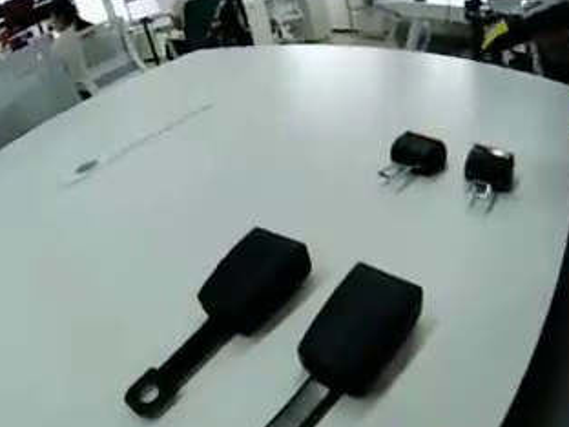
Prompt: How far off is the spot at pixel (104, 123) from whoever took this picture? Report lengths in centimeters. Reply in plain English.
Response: I'd say 65.8 cm.

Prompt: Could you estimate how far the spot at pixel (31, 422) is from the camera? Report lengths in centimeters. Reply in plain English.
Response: Its depth is about 19.1 cm.

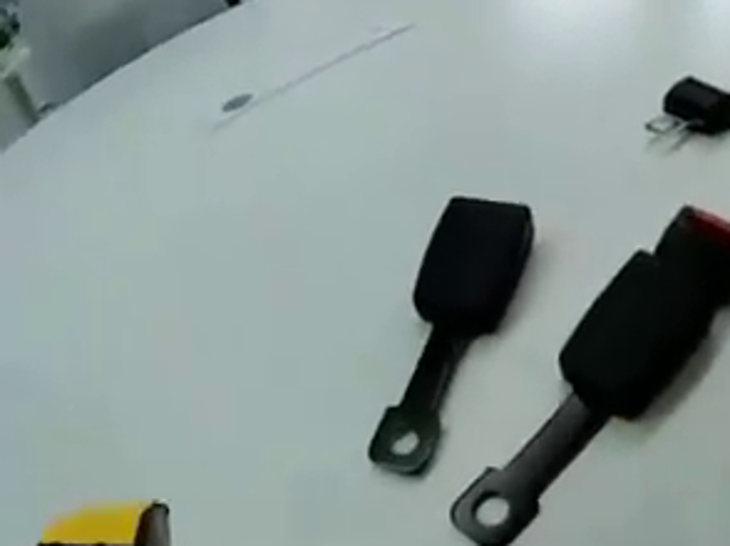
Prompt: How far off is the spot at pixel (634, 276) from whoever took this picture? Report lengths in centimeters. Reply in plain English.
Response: I'd say 22.5 cm.

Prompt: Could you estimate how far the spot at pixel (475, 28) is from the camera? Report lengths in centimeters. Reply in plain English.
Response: Its depth is about 56.2 cm.

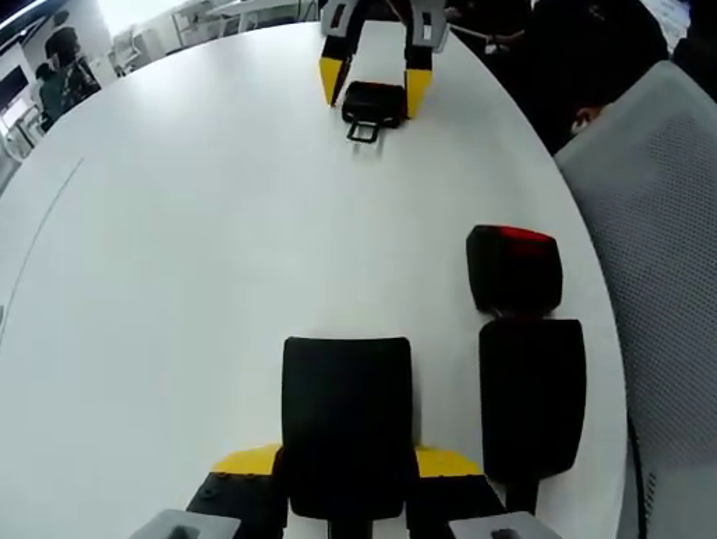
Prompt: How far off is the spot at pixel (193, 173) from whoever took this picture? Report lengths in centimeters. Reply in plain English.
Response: I'd say 20.2 cm.

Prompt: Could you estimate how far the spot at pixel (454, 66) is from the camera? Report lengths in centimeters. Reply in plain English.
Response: Its depth is about 31.5 cm.

